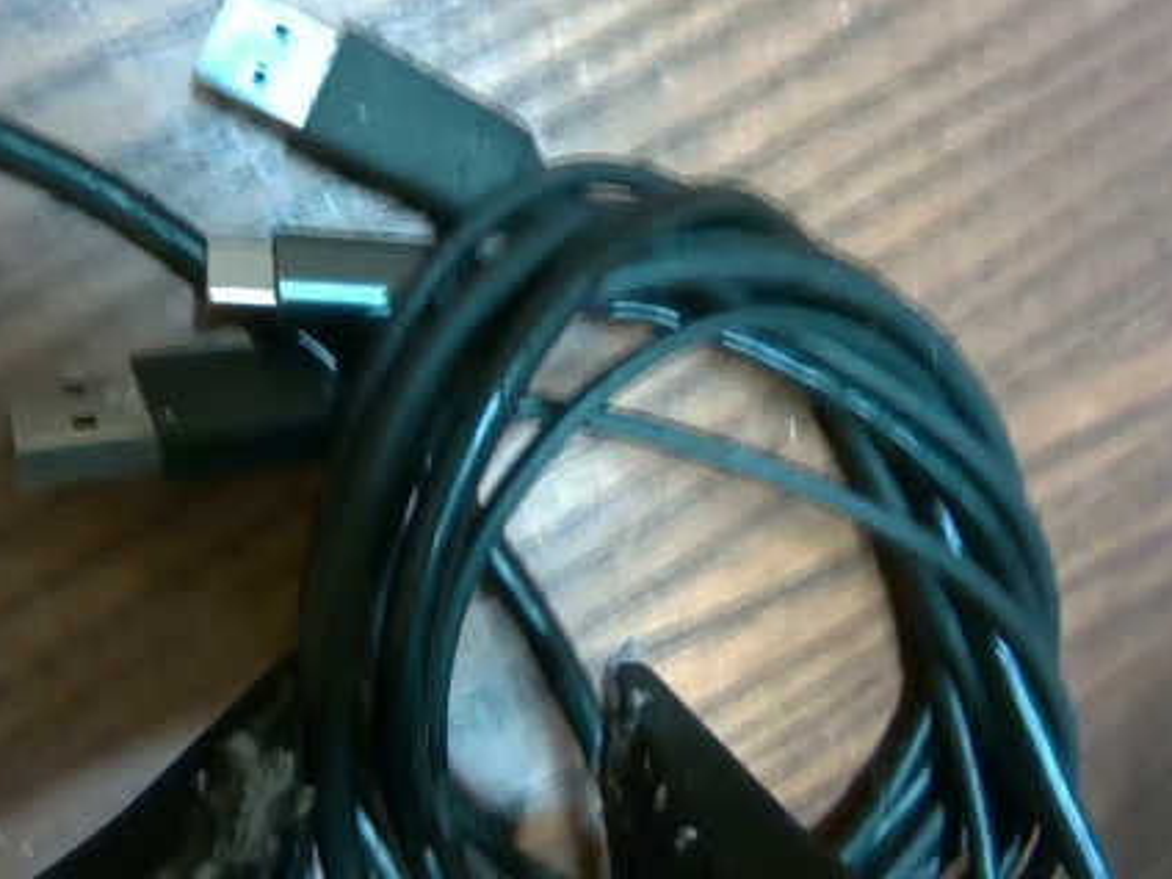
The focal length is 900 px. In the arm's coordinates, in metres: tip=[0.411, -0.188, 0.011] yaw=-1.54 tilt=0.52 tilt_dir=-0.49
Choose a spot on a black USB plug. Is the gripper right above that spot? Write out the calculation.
Black USB plug: at (374, 114)
Going straight down, the gripper lands at: (461, 692)
Offset right in the image ≈ -0.009 m
Offset up in the image ≈ 0.065 m
Image right, in the arm's axes = (cos(yaw), sin(yaw)) = (cos(-1.54), sin(-1.54)) = (0.031, -1.000)
Image up, in the arm's axes = (-sin(yaw), cos(yaw)) = (1.000, 0.031)
Move = offset right × image right + offset up × image up = -0.009 × (0.031, -1.000) + 0.065 × (1.000, 0.031) = (0.065, 0.011) m
Goal = tip + move = (0.411, -0.188) + (0.065, 0.011) = (0.476, -0.177) m
Distance to move = √(0.065² + 0.011²) = 0.066 m
Lined up (within 0.02 m)? 0.066 ≥ 0.02, so no
